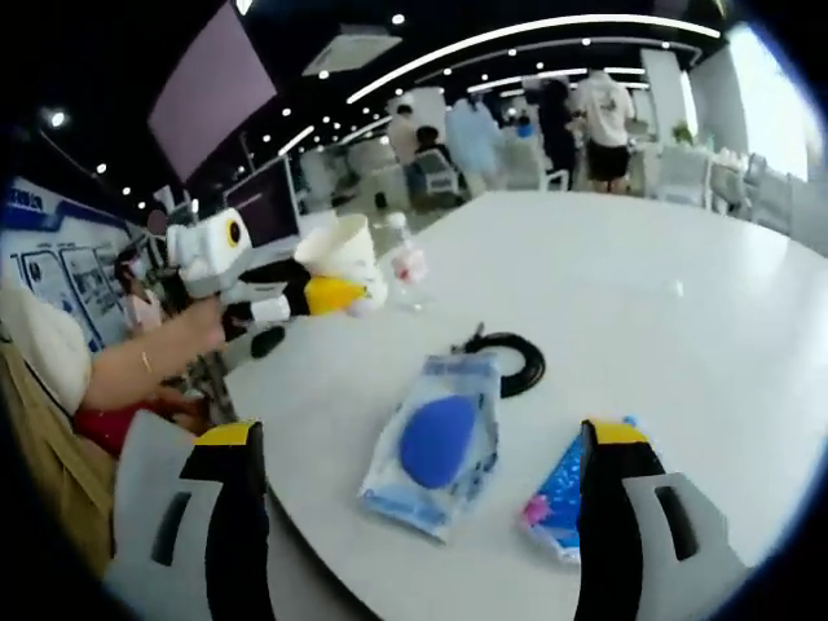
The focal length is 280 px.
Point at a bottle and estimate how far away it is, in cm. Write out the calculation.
Location: (409, 265)
Opposite edges: (391, 263), (425, 260)
Size in the image = √((425 − 391)² + (263 − 260)²) = 34 px
Physical size ≈ 5.7 cm
Depth = focal length × physical size ÷ size in the image = 280 × 5.7 ÷ 34 = 46.9 cm
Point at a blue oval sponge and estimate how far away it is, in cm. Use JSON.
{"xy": [435, 439], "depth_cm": 26.5}
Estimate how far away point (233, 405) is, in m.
0.413
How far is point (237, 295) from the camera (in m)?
0.201
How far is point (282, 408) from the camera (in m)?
0.379
